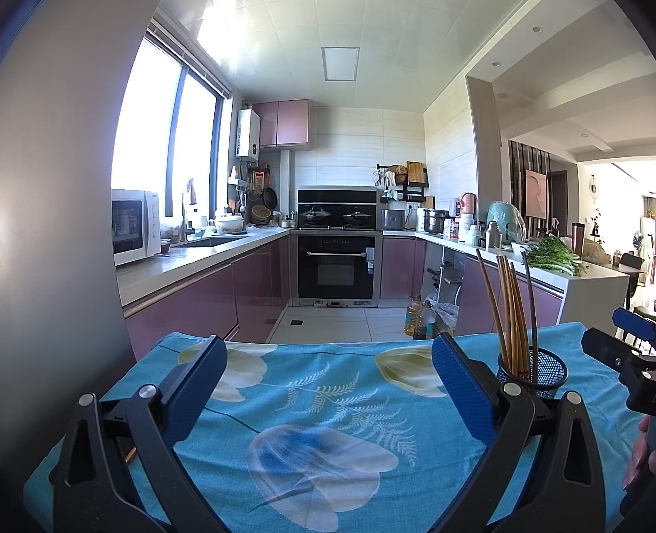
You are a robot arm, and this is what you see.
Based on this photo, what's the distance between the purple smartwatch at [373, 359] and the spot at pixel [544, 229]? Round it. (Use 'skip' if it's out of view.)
skip

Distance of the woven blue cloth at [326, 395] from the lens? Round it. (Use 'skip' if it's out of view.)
0.3 m.

